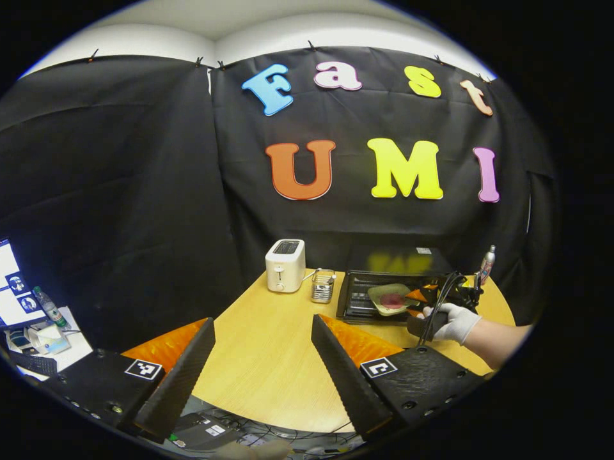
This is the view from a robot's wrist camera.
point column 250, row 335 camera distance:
470 mm
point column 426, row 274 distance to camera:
452 mm
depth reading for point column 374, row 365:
72 mm
